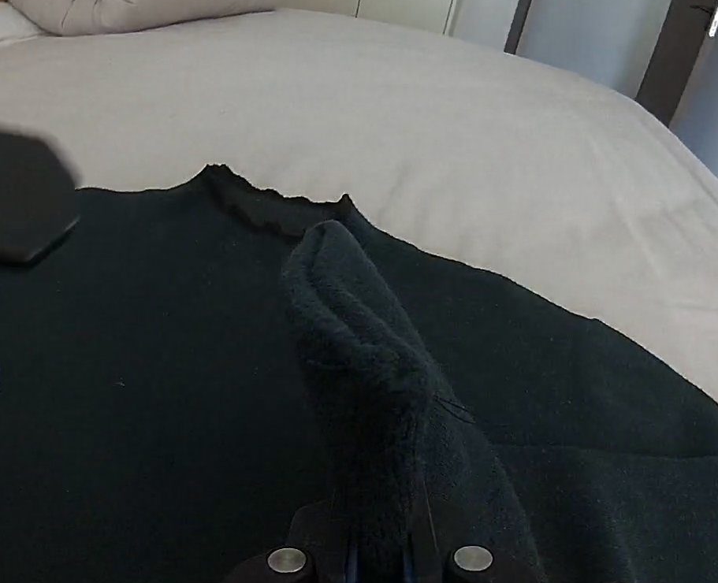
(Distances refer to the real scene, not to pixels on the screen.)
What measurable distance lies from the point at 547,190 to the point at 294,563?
68.5cm

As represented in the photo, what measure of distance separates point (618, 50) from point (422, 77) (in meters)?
2.62

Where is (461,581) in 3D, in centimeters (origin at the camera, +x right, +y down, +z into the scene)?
(1.7, 4.8, 6.9)

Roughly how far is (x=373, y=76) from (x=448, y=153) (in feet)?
1.22

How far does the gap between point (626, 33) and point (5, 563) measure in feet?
12.20

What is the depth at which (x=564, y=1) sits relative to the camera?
8.272ft

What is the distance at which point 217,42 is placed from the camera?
40.39 inches

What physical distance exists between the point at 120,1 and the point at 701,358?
1305mm

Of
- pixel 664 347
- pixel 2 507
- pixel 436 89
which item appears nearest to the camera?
pixel 2 507

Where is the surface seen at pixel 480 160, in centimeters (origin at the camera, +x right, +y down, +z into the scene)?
(17.8, -19.9, 69.2)

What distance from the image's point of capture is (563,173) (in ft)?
2.42

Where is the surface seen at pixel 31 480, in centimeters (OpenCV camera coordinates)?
(-19.4, 10.3, 21.9)

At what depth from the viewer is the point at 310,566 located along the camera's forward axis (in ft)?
0.24

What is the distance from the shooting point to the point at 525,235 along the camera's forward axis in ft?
1.76

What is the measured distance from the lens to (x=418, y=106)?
0.83 meters

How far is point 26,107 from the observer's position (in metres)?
0.66

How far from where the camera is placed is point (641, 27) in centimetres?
259.2

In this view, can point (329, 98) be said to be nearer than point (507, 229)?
No

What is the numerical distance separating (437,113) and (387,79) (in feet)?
0.63

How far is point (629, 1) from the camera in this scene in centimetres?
249.0

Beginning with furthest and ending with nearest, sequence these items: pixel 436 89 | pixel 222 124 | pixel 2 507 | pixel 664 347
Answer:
pixel 436 89
pixel 222 124
pixel 664 347
pixel 2 507

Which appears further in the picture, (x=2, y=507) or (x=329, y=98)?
(x=329, y=98)

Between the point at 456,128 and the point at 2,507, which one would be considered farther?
the point at 456,128
